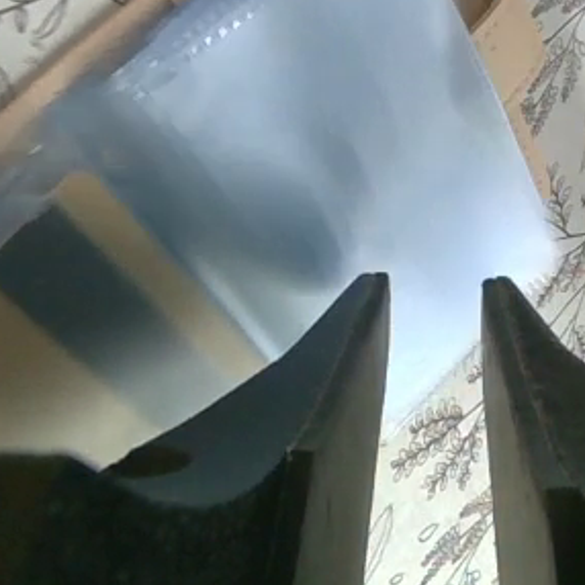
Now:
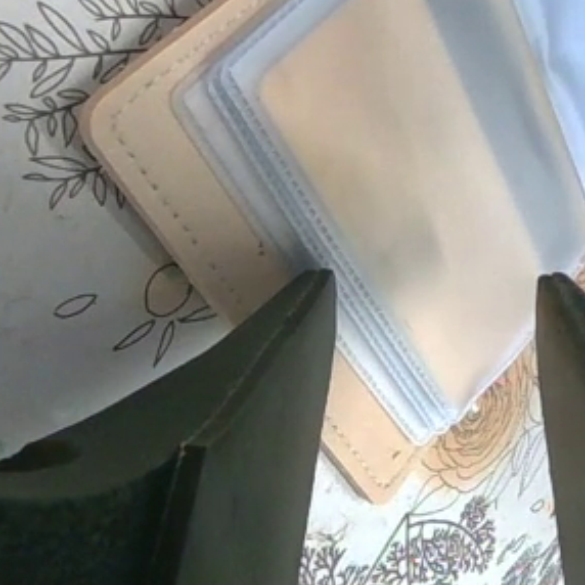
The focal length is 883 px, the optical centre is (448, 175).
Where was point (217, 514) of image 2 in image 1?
on the gripper
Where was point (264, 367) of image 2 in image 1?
on the gripper
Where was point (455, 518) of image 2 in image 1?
out of view
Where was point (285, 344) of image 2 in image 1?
on the gripper
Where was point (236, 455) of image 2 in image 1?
on the gripper
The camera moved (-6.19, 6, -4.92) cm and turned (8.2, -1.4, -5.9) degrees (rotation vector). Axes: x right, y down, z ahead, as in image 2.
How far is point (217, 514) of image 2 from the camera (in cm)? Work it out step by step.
Match in image 1: it moves with the camera, so can't triangulate
Depth by eye ≈ 7.4 cm
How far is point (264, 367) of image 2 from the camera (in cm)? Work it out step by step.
Match in image 1: it moves with the camera, so can't triangulate
Depth by eye ≈ 9.8 cm
